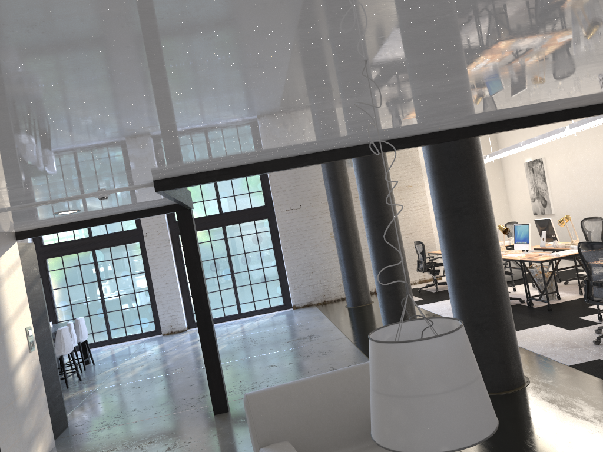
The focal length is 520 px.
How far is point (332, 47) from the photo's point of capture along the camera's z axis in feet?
5.31

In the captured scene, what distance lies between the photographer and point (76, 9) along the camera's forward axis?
43.0 inches

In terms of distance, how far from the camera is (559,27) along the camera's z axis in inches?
72.8

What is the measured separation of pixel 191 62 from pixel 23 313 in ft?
15.6

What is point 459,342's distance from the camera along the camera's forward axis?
1.69 meters

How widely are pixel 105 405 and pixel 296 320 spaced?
178 inches

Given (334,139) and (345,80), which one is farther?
(334,139)

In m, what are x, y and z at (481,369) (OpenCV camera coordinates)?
(1.62, 1.22, 4.71)

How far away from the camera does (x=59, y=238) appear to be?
11931mm

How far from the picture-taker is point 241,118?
2324 mm

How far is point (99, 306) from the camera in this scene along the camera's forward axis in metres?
12.0

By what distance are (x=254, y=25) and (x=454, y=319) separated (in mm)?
1186

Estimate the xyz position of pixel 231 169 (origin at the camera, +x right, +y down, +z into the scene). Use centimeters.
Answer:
(-50, -46, 372)

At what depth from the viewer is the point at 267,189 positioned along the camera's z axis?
12343mm

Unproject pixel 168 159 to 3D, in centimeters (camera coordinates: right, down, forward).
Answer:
(-76, -42, 298)

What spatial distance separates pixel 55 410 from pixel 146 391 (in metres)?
1.40

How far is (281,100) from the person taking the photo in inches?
84.2

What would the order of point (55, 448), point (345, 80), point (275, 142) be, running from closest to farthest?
point (345, 80), point (275, 142), point (55, 448)

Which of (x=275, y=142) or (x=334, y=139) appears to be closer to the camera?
(x=275, y=142)

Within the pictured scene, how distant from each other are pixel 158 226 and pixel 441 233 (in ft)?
27.3

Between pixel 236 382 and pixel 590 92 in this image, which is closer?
pixel 590 92

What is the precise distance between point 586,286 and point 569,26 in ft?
15.0

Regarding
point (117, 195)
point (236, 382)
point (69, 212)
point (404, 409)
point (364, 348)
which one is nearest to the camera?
point (404, 409)
